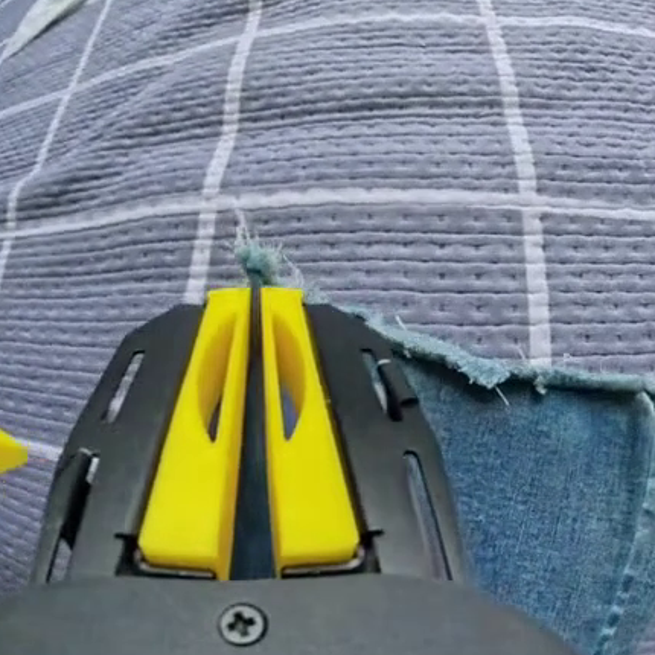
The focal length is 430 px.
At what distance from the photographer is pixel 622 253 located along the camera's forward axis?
0.663 ft

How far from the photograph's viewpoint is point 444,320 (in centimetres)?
21.2

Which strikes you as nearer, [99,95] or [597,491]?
[597,491]

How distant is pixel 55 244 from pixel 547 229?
324 millimetres

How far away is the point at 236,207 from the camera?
0.247 m

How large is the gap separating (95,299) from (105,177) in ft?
0.317

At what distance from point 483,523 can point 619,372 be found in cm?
9.9

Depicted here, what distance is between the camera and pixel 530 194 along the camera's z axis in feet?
0.714

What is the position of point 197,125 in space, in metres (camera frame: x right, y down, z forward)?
(-0.089, -0.141, 0.270)

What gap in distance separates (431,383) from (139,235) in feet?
0.654

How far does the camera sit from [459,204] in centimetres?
22.4

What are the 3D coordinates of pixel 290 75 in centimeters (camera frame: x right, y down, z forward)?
(-2.3, -17.4, 26.6)

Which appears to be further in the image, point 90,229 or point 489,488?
point 90,229

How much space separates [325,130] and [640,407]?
0.234 meters

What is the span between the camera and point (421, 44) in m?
0.254

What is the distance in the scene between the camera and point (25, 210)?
28.7 centimetres

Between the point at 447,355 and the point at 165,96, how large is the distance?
275mm

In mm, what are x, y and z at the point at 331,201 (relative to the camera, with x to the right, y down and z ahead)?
(3, -71, 237)

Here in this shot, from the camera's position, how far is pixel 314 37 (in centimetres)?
27.2

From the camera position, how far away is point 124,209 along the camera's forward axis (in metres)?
0.264

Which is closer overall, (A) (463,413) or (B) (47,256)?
(A) (463,413)
